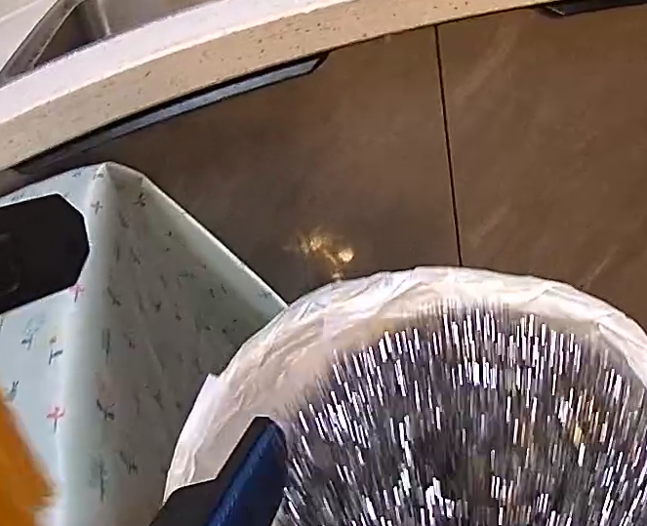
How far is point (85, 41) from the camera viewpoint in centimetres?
83.4

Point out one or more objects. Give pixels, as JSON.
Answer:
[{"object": "steel-wool scrubber", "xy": [471, 493]}]

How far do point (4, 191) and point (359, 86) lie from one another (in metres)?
0.343

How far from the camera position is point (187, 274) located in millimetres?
562

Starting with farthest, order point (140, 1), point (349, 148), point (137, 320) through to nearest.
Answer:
point (140, 1)
point (349, 148)
point (137, 320)

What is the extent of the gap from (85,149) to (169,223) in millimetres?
104

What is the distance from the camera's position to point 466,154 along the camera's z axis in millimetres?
604

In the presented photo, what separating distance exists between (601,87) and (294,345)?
0.465 metres

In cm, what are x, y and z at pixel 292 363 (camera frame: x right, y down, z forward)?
(-1.8, 5.4, 32.7)

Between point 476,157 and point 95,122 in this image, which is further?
point 476,157

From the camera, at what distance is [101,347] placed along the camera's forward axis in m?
0.342

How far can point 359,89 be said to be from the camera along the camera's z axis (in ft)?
1.755

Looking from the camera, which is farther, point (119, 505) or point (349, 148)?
point (349, 148)

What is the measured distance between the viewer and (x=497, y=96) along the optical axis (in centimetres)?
56.7

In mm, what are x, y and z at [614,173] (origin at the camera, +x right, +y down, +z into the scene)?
(345, -111, 662)

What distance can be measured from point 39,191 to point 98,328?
200 millimetres

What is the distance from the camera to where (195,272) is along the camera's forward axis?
575 millimetres

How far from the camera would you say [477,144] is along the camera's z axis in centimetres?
59.9
